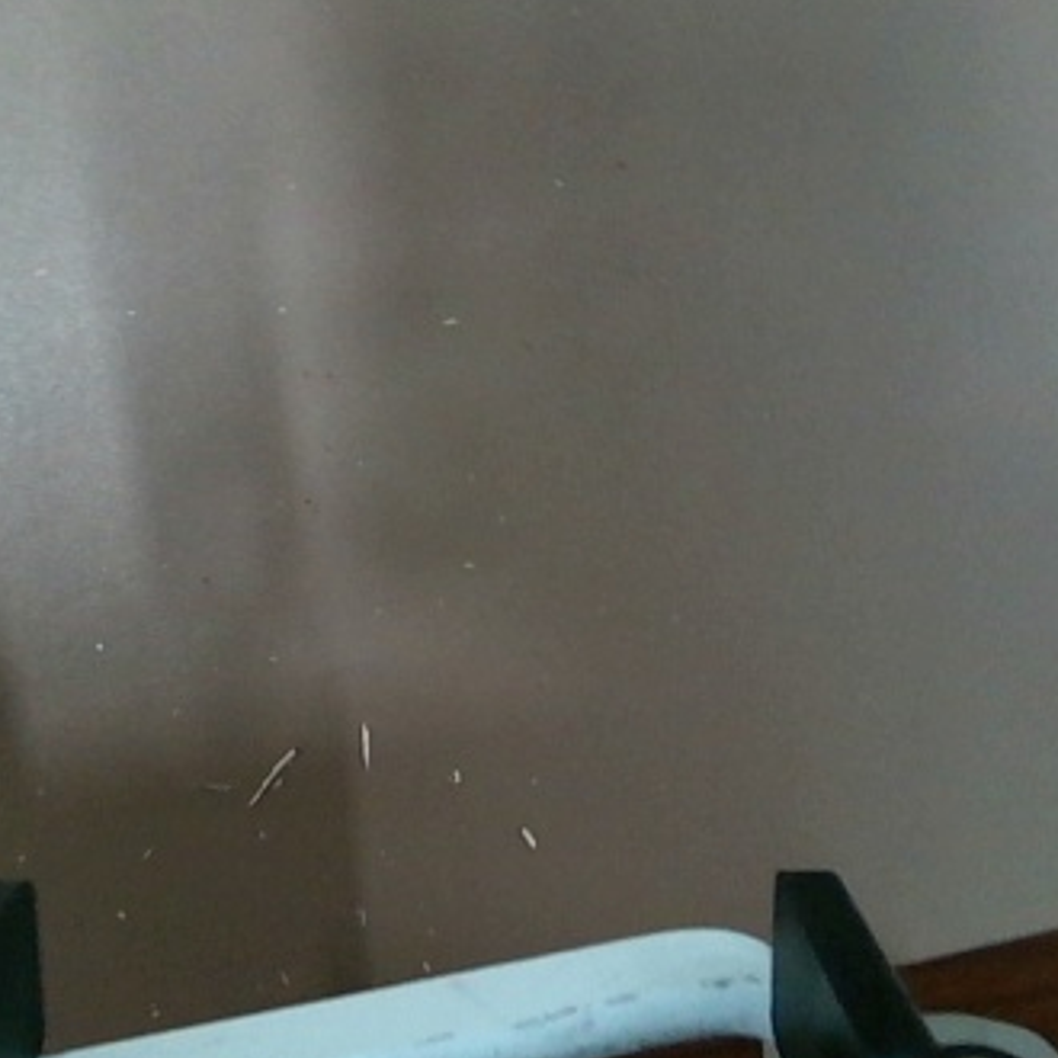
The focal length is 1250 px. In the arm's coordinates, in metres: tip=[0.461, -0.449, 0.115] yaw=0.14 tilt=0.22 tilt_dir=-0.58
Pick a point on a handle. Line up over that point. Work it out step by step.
Handle: pixel (408, 1043)
Going straight down, the gripper lands at: (406, 923)
Gap right in the image ≈ -0.002 m
Gap up in the image ≈ -0.005 m
Image right, in the arm's axes = (cos(yaw), sin(yaw)) = (cos(0.14), sin(0.14)) = (0.990, 0.140)
Image up, in the arm's axes = (-sin(yaw), cos(yaw)) = (-0.140, 0.990)
Move = gap right * image right + gap up * image up = -0.002 * (0.990, 0.140) + (-0.005) * (-0.140, 0.990) = (-0.001, -0.005) m
Target = tip + move = (0.461, -0.449) + (-0.001, -0.005) = (0.460, -0.454) m
Length of the move = sqrt((-0.001)^2 + (-0.005)^2) = 0.005 m
Already lined up (within 0.02 m)? 0.005 < 0.02, so yes
